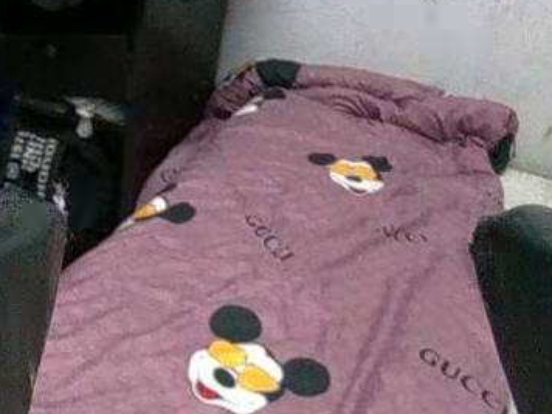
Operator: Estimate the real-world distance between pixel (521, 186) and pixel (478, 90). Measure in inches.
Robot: approximately 8.0 inches
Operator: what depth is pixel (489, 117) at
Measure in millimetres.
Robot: approximately 1145 millimetres
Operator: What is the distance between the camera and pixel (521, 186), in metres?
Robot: approximately 1.189 metres
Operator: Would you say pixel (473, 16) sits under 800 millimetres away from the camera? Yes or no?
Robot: no
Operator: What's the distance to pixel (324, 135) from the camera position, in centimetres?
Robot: approximately 111.6 centimetres
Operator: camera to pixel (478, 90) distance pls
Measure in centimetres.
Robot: approximately 124.6 centimetres
